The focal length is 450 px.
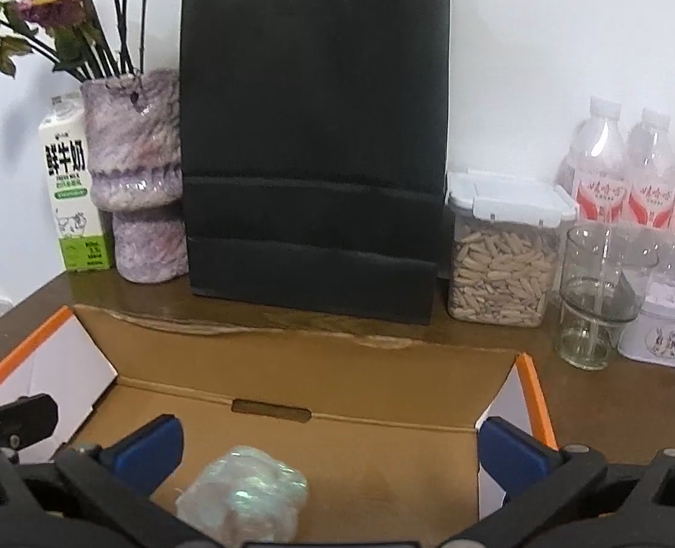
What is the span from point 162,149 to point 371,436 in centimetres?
34.8

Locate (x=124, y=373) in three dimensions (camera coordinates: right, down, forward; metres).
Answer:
(-0.170, 0.077, 0.328)

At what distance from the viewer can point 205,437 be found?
0.289 meters

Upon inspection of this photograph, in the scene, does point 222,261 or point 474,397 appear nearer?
point 474,397

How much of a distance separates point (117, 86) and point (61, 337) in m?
0.257

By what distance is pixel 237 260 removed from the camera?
45.0 cm

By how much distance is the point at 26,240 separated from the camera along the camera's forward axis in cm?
69.1

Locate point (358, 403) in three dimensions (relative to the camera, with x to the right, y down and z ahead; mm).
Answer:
(15, 87, 298)

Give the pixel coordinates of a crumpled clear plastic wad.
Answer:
(244,500)

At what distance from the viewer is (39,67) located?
0.541 meters

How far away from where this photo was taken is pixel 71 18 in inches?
12.51

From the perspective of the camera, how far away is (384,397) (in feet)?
0.958

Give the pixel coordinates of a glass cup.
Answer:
(597, 292)

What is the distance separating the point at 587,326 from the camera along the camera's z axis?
362 millimetres

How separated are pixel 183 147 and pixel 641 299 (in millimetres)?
459

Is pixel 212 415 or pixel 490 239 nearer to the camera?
pixel 212 415

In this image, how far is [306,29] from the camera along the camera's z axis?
1.151 ft

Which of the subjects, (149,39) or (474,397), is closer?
(474,397)

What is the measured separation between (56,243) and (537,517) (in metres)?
0.803
